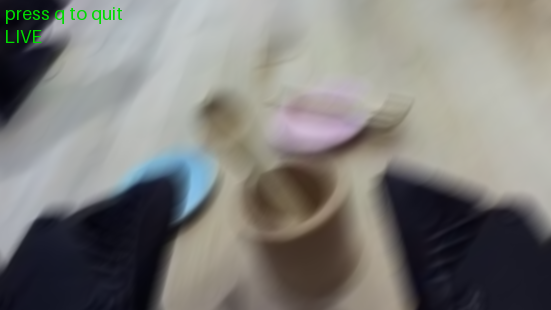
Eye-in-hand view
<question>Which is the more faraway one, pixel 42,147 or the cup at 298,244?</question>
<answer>pixel 42,147</answer>
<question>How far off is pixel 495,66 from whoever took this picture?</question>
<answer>34.9 centimetres</answer>
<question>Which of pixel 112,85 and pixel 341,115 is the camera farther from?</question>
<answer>pixel 112,85</answer>
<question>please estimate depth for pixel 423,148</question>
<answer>30.0 centimetres</answer>
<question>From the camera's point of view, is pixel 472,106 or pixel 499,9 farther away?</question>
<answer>pixel 499,9</answer>
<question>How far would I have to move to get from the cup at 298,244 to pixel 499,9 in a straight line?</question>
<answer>34.6 centimetres</answer>
